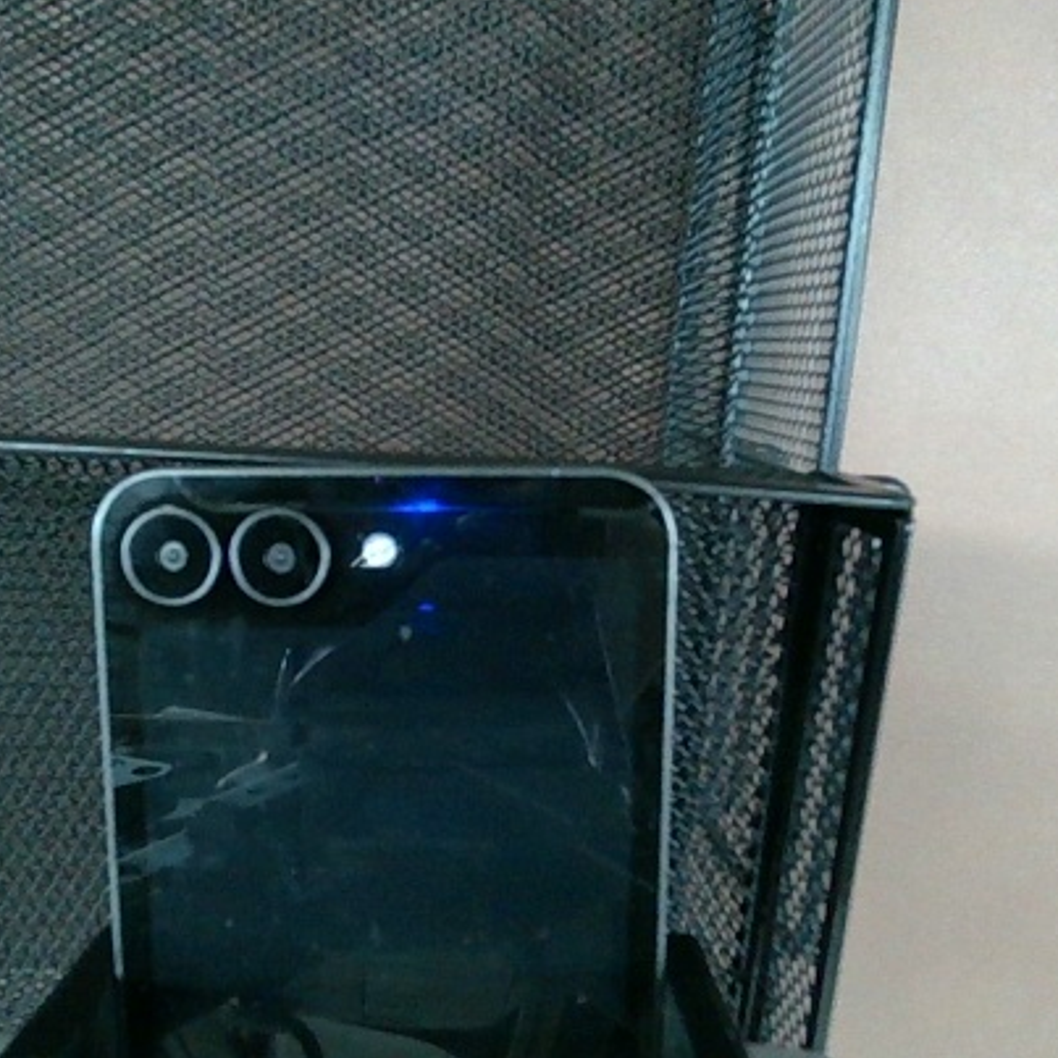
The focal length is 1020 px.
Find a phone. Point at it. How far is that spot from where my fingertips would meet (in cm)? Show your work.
Where the fingertips would meet: at (407, 972), depth: about 16.4 cm
Phone: at (389, 683), depth: about 13.6 cm
Ahead = object depth - fingertip depth = 13.6 - 16.4 = -2.8 cm
Right of the fingertips: about 0.0 cm
Down from the fingertips: about -4.9 cm
Distance = sqrt(ahead^2 + right^2 + down^2) = sqrt((-2.8)^2 + 0.0^2 + (-4.9)^2) = 5.6 cm
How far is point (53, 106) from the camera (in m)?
0.263
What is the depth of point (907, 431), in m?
0.297
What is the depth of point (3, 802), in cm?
30.8
